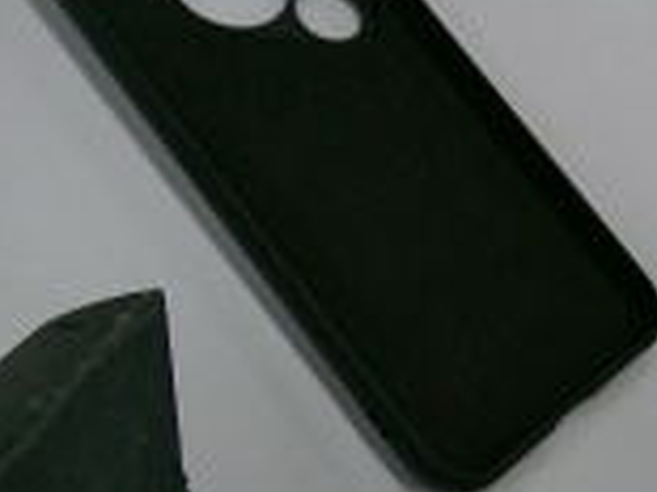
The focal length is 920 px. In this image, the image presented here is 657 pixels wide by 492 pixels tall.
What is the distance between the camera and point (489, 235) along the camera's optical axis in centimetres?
21.6

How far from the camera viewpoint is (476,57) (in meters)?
0.248

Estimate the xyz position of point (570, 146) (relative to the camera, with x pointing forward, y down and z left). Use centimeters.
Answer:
(24.1, -2.7, -6.5)

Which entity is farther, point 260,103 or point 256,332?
point 260,103

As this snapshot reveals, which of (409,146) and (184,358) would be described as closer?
(184,358)

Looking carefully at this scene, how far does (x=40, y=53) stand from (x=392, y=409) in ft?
0.359

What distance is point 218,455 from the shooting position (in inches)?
7.05

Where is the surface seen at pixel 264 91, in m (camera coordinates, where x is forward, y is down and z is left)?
(0.220, -0.036, 0.014)

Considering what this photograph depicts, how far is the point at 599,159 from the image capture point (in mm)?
242

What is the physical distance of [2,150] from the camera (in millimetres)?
199

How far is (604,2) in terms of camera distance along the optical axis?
0.897 feet

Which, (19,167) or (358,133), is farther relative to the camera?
(358,133)

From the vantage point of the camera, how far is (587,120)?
0.247 metres

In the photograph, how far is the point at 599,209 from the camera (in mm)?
233

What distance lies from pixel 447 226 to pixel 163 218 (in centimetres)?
6.3

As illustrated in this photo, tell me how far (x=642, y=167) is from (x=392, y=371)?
0.101 metres

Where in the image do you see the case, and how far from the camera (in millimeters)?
(358, 133), 221 millimeters

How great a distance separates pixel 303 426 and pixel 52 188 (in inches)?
2.75
